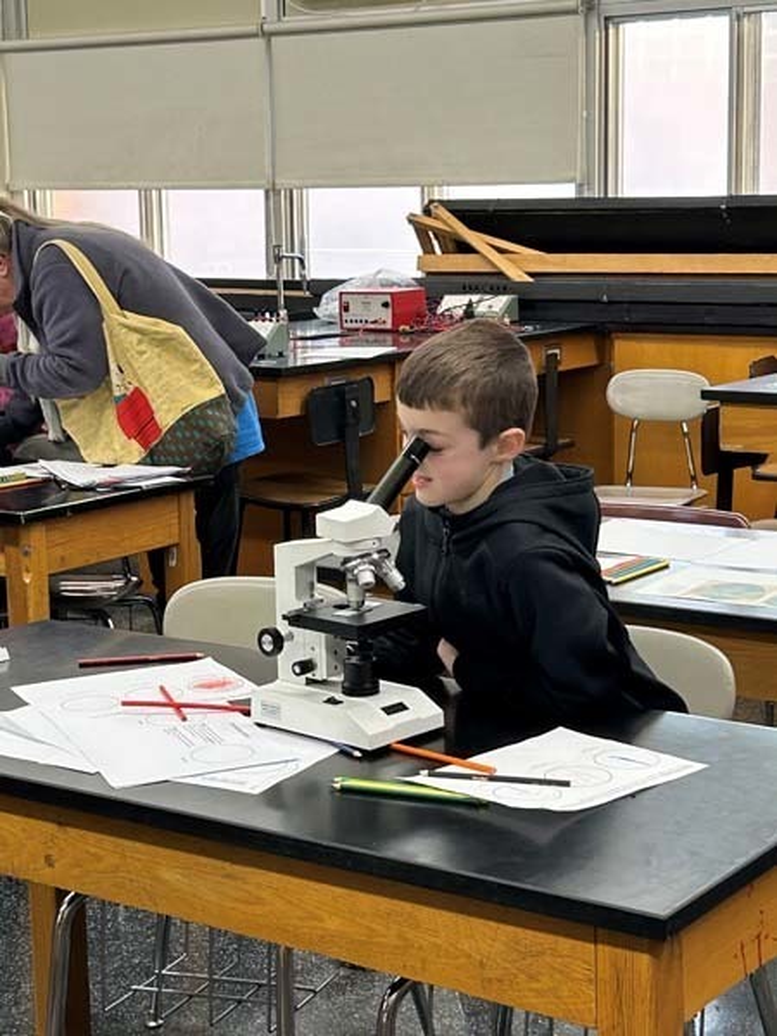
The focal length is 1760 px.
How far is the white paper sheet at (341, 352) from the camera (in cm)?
578.1
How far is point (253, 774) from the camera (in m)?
1.88
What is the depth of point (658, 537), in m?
3.27
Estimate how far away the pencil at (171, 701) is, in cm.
213.1
